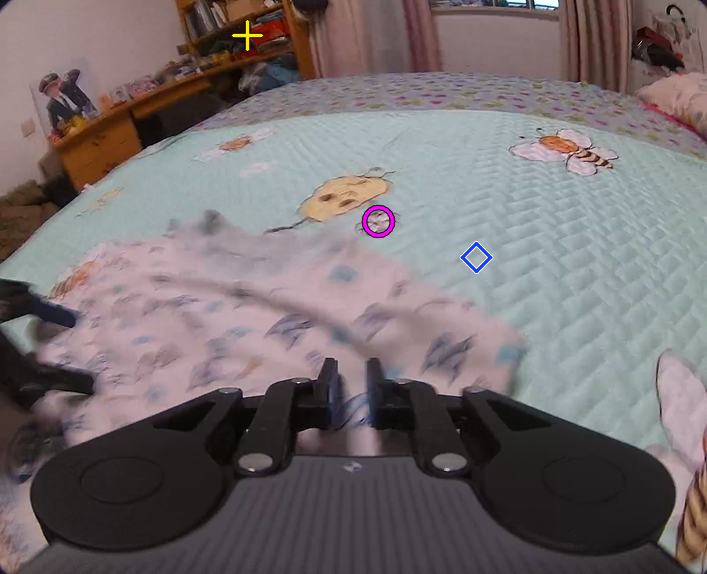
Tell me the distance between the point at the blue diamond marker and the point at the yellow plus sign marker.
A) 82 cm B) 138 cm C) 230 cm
C) 230 cm
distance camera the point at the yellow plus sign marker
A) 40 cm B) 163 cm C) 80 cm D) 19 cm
B) 163 cm
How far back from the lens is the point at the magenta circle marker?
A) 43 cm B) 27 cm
B) 27 cm
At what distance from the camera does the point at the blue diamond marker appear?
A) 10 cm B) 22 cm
B) 22 cm
